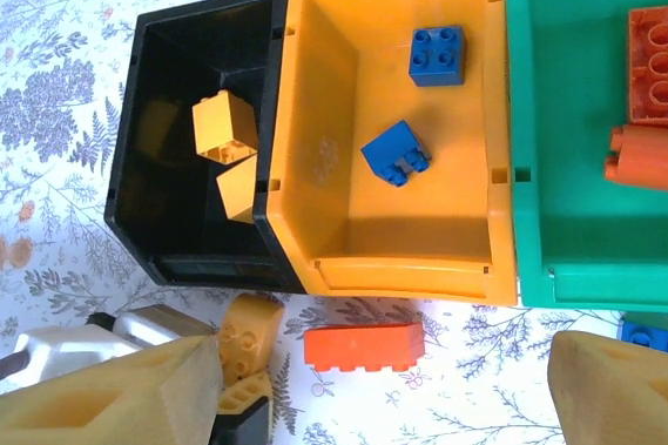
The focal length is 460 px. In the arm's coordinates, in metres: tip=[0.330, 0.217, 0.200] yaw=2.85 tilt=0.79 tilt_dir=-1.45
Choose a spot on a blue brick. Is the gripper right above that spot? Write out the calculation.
Blue brick: pixel (658, 336)
Spot straight below the gripper: (505, 323)
Gap right in the picture ≈ 0.072 m
Gap up in the picture ≈ -0.007 m
Picture right, in the arm's axes = (cos(yaw), sin(yaw)) = (cos(2.85), sin(2.85)) = (-0.958, 0.287)
Picture up, in the arm's axes = (-sin(yaw), cos(yaw)) = (-0.287, -0.958)
Move = gap right × picture right + gap up × picture up = 0.072 × (-0.958, 0.287) + (-0.007) × (-0.287, -0.958) = (-0.067, 0.027) m
Goal = tip + move = (0.330, 0.217) + (-0.067, 0.027) = (0.263, 0.244) m
Distance to move = √((-0.067)² + 0.027²) = 0.072 m
Lined up (within 0.02 m)? 0.072 ≥ 0.02, so no
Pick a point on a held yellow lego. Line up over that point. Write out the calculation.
Held yellow lego: pixel (250, 334)
Spot straight below the gripper: (505, 323)
Gap right in the picture ≈ -0.151 m
Gap up in the picture ≈ -0.004 m
Picture right, in the arm's axes = (cos(yaw), sin(yaw)) = (cos(2.85), sin(2.85)) = (-0.958, 0.287)
Picture up, in the arm's axes = (-sin(yaw), cos(yaw)) = (-0.287, -0.958)
Move = gap right × picture right + gap up × picture up = -0.151 × (-0.958, 0.287) + (-0.004) × (-0.287, -0.958) = (0.146, -0.040) m
Goal = tip + move = (0.330, 0.217) + (0.146, -0.040) = (0.476, 0.177) m
Distance to move = √(0.146² + (-0.040)²) = 0.151 m
Lined up to begin with (within 0.02 m)? 0.151 ≥ 0.02, so no
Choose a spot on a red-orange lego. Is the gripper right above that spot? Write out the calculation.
Red-orange lego: pixel (364, 346)
Spot straight below the gripper: (505, 323)
Gap right in the picture ≈ -0.073 m
Gap up in the picture ≈ -0.010 m
Picture right, in the arm's axes = (cos(yaw), sin(yaw)) = (cos(2.85), sin(2.85)) = (-0.958, 0.287)
Picture up, in the arm's axes = (-sin(yaw), cos(yaw)) = (-0.287, -0.958)
Move = gap right × picture right + gap up × picture up = -0.073 × (-0.958, 0.287) + (-0.010) × (-0.287, -0.958) = (0.073, -0.011) m
Goal = tip + move = (0.330, 0.217) + (0.073, -0.011) = (0.403, 0.206) m
Distance to move = √(0.073² + (-0.011)²) = 0.074 m
Lined up (within 0.02 m)? 0.074 ≥ 0.02, so no
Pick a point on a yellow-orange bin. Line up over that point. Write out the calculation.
Yellow-orange bin: pixel (399, 275)
Spot straight below the gripper: (505, 323)
Gap right in the picture ≈ -0.047 m
Gap up in the picture ≈ 0.027 m
Picture right, in the arm's axes = (cos(yaw), sin(yaw)) = (cos(2.85), sin(2.85)) = (-0.958, 0.287)
Picture up, in the arm's axes = (-sin(yaw), cos(yaw)) = (-0.287, -0.958)
Move = gap right × picture right + gap up × picture up = -0.047 × (-0.958, 0.287) + 0.027 × (-0.287, -0.958) = (0.037, -0.039) m
Goal = tip + move = (0.330, 0.217) + (0.037, -0.039) = (0.367, 0.178) m
Distance to move = √(0.037² + (-0.039)²) = 0.054 m
Lined up to begin with (within 0.02 m)? 0.054 ≥ 0.02, so no
